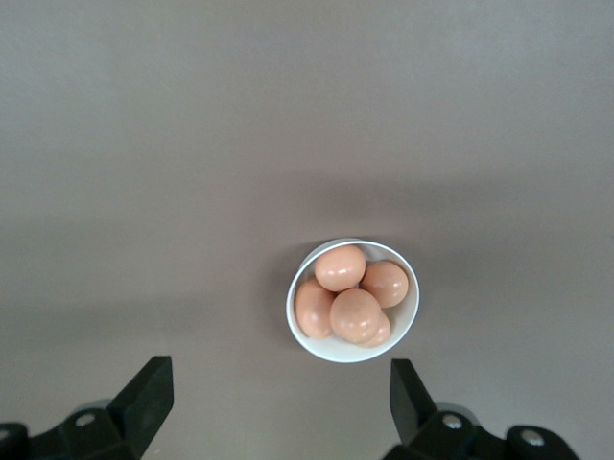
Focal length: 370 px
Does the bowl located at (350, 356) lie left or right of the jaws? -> right
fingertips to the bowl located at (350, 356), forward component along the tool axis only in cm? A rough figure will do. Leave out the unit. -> 17
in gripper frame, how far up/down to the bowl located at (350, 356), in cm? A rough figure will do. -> down by 8
